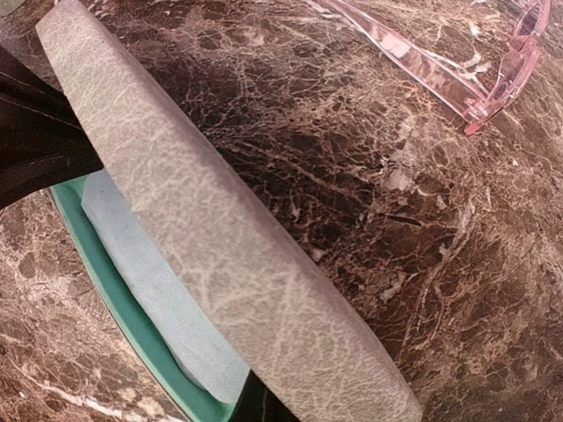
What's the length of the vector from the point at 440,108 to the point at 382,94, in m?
0.034 m.
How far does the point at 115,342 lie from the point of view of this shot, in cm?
12.7 cm.
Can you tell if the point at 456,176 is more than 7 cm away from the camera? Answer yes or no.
Yes.
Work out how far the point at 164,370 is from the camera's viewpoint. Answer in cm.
11.3 cm.
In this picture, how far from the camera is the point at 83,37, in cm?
6.1 cm.
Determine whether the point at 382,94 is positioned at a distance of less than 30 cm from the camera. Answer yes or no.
Yes.
